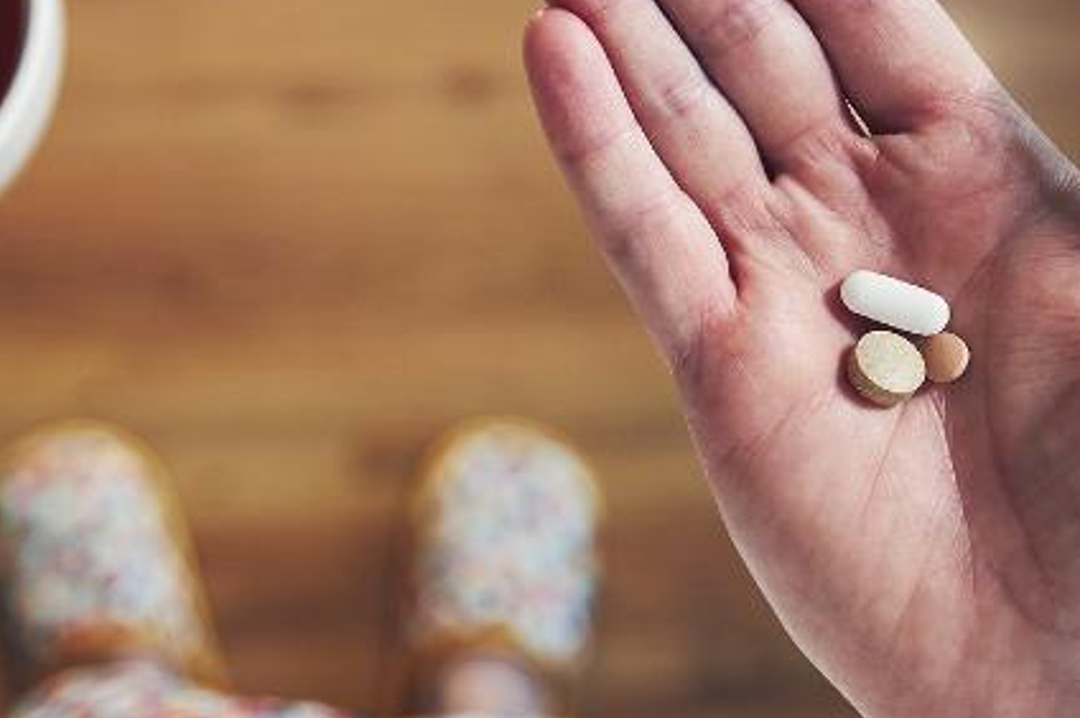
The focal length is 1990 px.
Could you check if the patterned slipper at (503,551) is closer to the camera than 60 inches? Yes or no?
Yes
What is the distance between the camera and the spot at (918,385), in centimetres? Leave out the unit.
66.1
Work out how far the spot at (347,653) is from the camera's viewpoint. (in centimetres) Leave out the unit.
109.2
